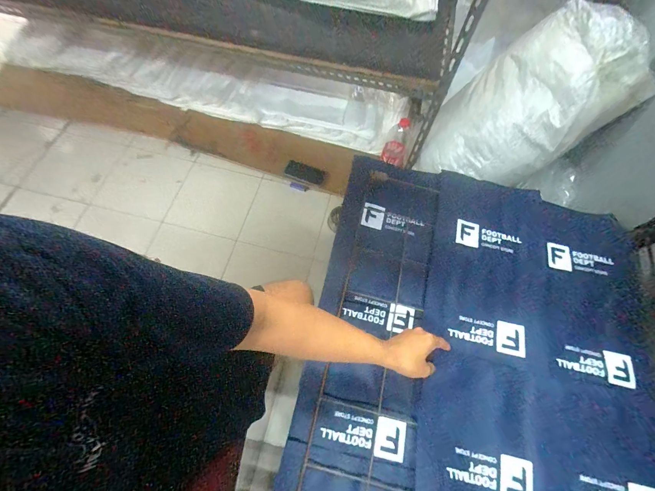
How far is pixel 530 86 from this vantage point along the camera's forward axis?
828 millimetres

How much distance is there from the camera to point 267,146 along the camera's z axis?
1.23 metres

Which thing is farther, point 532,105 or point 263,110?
point 263,110

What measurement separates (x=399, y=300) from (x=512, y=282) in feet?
0.82

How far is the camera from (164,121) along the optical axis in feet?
4.22

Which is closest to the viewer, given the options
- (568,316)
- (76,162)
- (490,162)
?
(568,316)

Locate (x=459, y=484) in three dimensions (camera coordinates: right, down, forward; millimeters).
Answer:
(214, 387, 467)

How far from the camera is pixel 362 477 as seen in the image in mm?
475

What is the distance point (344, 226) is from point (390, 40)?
2.168ft

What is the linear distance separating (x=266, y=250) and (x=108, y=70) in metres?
0.98

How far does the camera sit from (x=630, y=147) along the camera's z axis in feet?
3.04

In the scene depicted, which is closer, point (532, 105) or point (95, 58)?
point (532, 105)

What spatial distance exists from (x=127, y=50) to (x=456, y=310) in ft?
4.50

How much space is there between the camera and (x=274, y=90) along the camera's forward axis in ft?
4.00

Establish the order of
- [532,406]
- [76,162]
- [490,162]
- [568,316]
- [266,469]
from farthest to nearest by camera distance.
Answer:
[76,162] > [490,162] > [266,469] > [568,316] > [532,406]

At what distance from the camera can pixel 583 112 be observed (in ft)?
2.63

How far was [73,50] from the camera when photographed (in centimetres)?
114.5

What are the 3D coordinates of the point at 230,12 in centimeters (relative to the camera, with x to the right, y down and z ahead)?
(-27.1, -64.8, 80.4)

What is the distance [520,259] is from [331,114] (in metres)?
0.90

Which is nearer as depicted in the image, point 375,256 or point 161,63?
point 375,256

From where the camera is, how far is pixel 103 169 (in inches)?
48.45

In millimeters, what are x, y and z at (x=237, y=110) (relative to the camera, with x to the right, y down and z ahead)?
(-369, -555, 1187)

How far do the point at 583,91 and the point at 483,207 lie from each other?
44.5cm
